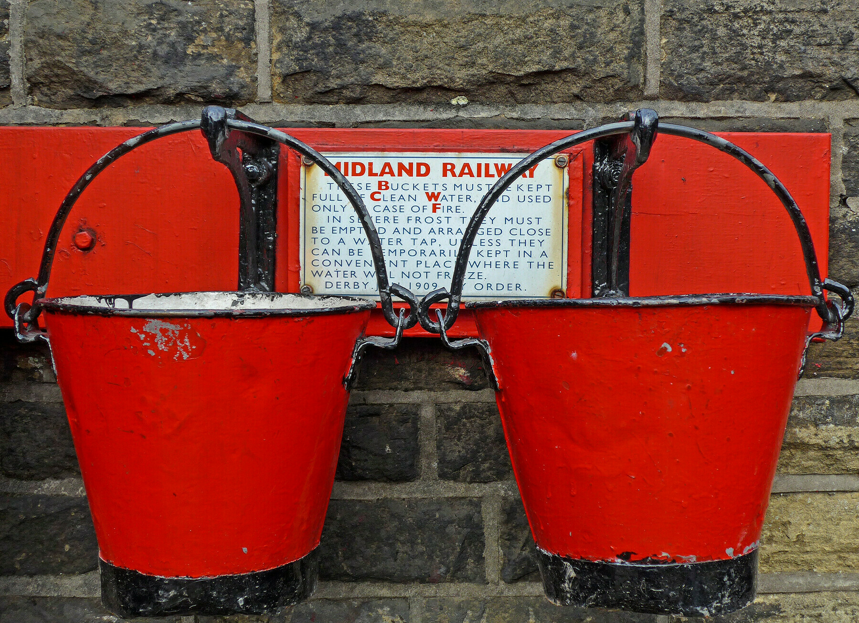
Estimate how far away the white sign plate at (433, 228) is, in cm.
88.7
